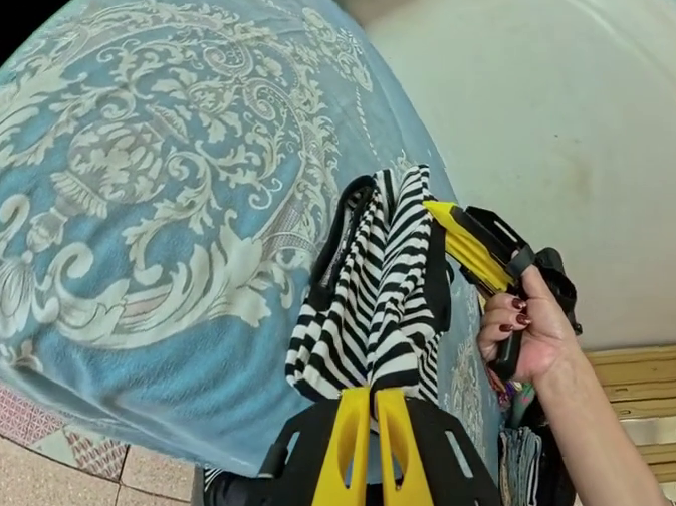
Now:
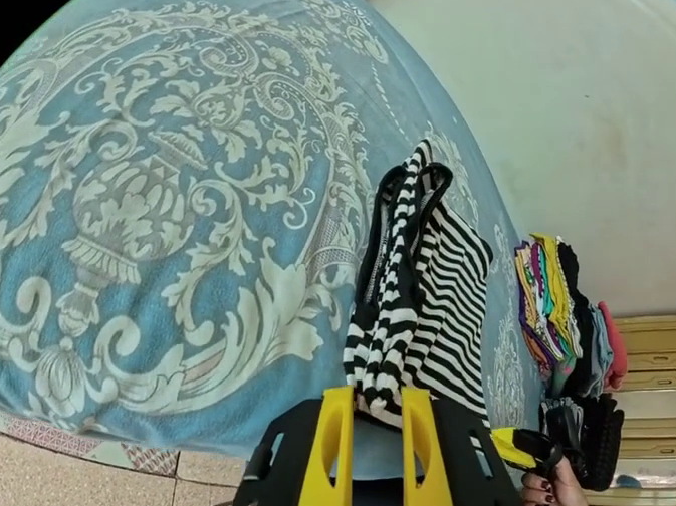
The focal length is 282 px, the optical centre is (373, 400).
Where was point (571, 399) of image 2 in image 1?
[529, 428]
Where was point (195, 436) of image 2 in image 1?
[124, 384]
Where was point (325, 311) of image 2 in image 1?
[277, 287]
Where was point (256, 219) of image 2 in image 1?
[223, 192]
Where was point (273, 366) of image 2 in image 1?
[214, 322]
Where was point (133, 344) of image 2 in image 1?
[84, 269]
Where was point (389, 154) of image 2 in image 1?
[359, 168]
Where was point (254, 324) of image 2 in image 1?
[203, 279]
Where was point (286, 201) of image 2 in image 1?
[254, 184]
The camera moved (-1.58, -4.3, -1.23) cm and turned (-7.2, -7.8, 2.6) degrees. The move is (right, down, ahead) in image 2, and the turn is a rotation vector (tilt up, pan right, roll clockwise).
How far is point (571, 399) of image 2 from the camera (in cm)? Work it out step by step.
Same point in image 1: (529, 428)
Lens distortion: too large to triangulate
Depth ≈ 119.4 cm
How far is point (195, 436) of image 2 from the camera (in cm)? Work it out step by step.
Same point in image 1: (124, 384)
Lens distortion: too large to triangulate
Depth ≈ 15.3 cm
